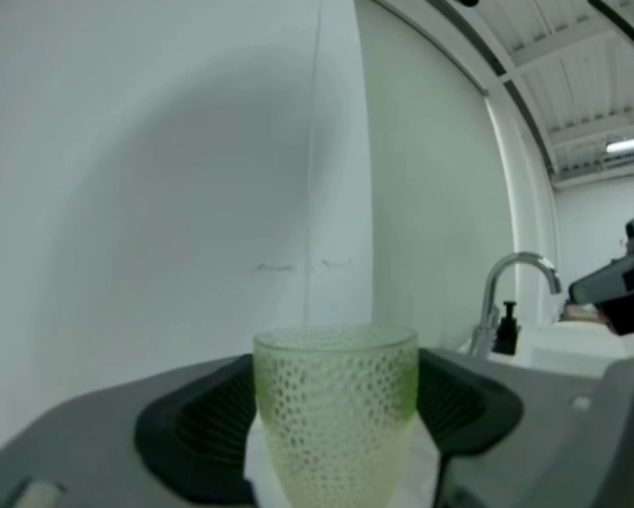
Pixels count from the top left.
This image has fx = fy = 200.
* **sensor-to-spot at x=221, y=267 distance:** 215 mm
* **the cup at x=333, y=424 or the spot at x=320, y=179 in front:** the cup at x=333, y=424
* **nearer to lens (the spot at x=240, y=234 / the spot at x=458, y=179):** the spot at x=240, y=234
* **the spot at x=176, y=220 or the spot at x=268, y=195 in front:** the spot at x=176, y=220
